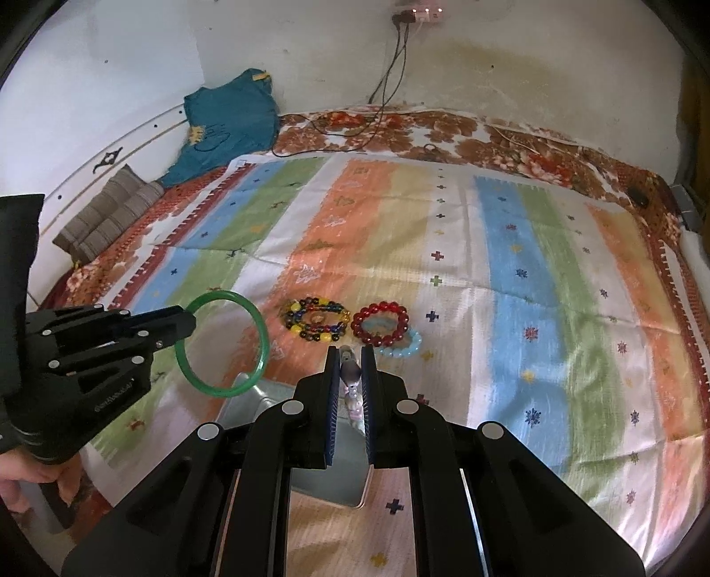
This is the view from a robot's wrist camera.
**Question:** distance camera the tray
Not visible? Then just say "not visible".
**Answer:** The tray sits about 26.8 centimeters away.

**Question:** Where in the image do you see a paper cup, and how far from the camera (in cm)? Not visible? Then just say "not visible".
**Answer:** not visible

